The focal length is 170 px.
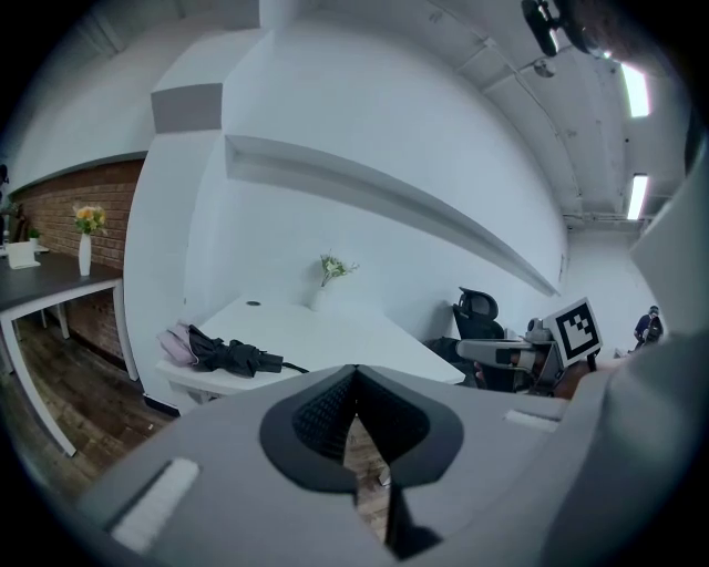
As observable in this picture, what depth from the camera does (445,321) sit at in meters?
1.171

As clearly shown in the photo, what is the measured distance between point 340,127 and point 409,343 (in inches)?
39.60

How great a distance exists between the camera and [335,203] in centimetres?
80.6

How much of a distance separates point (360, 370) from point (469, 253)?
1.409 metres

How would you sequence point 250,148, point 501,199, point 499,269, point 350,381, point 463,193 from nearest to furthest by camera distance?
point 350,381, point 250,148, point 463,193, point 501,199, point 499,269

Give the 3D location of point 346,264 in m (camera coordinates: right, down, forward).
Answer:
(-0.037, -0.083, 0.768)

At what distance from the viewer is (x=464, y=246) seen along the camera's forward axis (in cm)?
112.4

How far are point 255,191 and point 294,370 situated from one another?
2.633ft

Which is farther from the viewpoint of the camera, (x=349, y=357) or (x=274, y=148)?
(x=274, y=148)

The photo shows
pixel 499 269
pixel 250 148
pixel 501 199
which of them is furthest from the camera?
pixel 499 269

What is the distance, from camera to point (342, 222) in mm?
834

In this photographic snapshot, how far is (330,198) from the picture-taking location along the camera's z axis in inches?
31.35

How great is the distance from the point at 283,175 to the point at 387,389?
0.934 meters

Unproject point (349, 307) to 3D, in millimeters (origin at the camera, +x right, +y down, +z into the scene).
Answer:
(-26, 140, 913)

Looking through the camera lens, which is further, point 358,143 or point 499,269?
point 499,269

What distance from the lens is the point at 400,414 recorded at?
0.065m

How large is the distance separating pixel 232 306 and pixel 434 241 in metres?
1.179

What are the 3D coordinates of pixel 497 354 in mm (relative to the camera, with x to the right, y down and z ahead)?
(175, 89, 157)

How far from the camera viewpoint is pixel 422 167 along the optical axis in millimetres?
763

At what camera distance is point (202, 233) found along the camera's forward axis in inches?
21.89

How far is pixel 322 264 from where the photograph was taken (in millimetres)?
748

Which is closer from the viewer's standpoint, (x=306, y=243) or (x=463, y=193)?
(x=306, y=243)

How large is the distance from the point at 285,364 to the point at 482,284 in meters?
1.585
